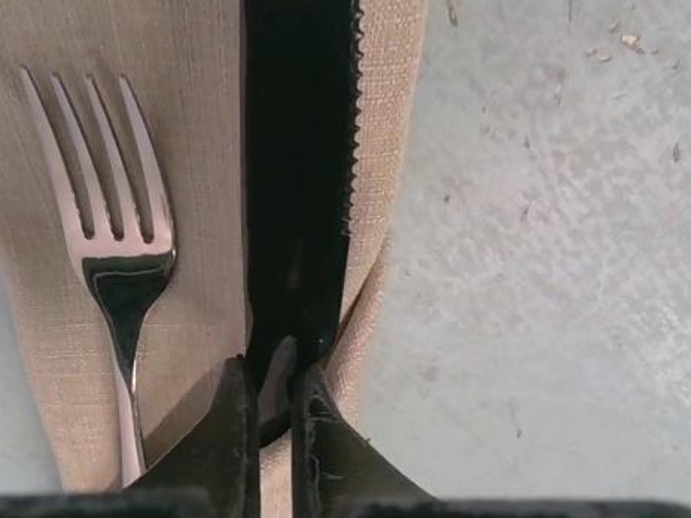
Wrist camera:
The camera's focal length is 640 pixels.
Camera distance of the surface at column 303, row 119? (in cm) Around 13.6 cm.
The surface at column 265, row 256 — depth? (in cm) Somewhere near 14.0 cm.
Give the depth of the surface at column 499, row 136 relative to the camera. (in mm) I'd estimate 154 mm.
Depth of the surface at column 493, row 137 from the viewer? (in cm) Approximately 15.5 cm.
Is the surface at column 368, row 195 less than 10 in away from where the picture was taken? yes
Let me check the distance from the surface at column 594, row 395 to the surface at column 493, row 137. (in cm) It comes to 8.6 cm.
